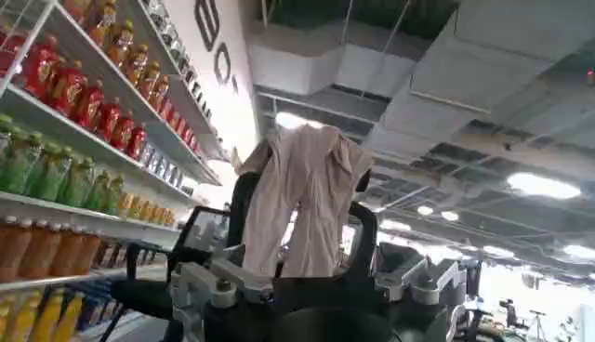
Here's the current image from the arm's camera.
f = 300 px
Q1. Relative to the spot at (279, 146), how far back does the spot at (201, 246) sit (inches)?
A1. 28.7 inches

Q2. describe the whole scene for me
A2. The view looks up into a large indoor space with exposed ducts and bright ceiling lights. A pale garment hangs in the middle in front of dark chair-like shapes, with grey and black gripper parts at the bottom. Shelves of colorful bottled drinks run along the left side.

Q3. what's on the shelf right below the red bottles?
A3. Green bottles are on the shelf right below the red ones.

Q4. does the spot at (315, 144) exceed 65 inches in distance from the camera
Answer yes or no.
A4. no

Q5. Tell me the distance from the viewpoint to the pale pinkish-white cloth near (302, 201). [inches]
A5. 29.1 inches

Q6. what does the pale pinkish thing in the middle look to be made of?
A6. It looks like soft fabric.

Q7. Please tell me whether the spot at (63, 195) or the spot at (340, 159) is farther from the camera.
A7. the spot at (63, 195)

